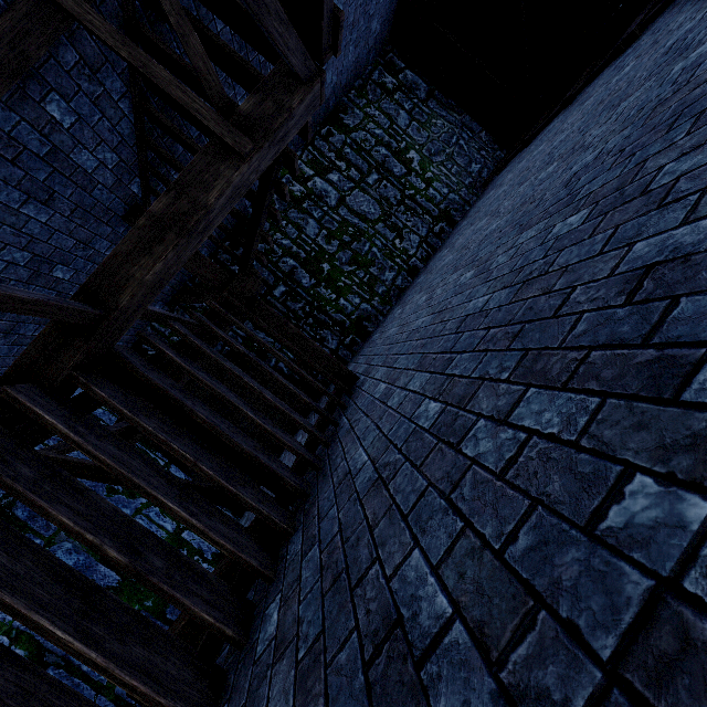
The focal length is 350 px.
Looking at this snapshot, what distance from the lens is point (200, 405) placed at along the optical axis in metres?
3.20

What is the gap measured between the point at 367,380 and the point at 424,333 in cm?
124

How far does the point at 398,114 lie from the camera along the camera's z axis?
8.57 m

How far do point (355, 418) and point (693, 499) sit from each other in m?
3.11

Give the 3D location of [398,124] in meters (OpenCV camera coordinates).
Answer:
(1.08, -5.55, 8.56)

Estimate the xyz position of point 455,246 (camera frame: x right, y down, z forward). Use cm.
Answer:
(175, -183, 605)

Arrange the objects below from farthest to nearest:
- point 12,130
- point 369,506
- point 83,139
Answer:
point 83,139, point 12,130, point 369,506

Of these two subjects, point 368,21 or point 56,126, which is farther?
point 368,21

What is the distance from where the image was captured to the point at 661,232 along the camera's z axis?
1356mm

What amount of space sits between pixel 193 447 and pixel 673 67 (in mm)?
4619

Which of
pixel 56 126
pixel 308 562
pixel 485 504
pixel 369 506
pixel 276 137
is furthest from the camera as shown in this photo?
pixel 56 126

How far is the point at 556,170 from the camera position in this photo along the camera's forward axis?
3.54 meters

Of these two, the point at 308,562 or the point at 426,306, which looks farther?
the point at 426,306

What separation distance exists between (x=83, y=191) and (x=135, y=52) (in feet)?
7.21

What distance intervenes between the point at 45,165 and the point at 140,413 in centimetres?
285

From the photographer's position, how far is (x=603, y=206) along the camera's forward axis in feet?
6.49

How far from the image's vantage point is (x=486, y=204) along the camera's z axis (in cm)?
633

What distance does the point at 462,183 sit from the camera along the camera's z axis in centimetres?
874

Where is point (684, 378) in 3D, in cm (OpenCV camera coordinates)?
(82, 6, 87)

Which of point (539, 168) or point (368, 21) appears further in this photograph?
point (368, 21)

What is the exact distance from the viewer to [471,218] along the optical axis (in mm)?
6977

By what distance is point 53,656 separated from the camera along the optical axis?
8.33 ft

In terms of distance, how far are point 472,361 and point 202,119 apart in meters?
2.60
